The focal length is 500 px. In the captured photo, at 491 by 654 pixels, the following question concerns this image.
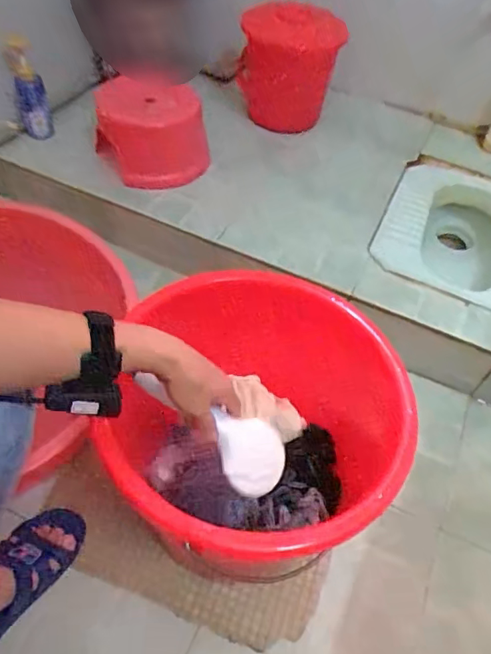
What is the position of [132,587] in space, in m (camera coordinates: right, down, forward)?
(-0.168, 0.386, 0.729)

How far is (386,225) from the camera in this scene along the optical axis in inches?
41.33

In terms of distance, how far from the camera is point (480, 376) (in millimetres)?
927

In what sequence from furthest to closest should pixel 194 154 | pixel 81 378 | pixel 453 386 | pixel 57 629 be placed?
pixel 194 154 > pixel 453 386 > pixel 57 629 > pixel 81 378

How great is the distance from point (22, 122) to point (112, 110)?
21.3 centimetres

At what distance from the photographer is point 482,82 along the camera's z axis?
1.241 m

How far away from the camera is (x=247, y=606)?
713 millimetres

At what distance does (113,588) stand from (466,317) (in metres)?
0.767

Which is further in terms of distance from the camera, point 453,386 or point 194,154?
point 194,154

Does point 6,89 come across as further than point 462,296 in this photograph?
Yes

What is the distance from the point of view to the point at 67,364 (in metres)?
0.435

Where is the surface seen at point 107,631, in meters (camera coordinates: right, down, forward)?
(-0.197, 0.435, 0.702)

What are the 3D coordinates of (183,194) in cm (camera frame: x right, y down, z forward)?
(-14.1, -30.3, 115.4)

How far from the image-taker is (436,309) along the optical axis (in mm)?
964

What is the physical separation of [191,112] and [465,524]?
882mm

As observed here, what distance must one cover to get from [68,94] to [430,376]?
3.254ft

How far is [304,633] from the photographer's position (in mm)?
702

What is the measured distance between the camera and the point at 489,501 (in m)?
0.820

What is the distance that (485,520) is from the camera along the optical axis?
2.644ft

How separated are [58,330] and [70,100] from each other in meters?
0.921

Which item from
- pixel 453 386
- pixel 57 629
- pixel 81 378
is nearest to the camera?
pixel 81 378

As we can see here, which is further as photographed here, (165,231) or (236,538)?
(165,231)

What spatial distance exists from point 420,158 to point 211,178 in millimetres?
521
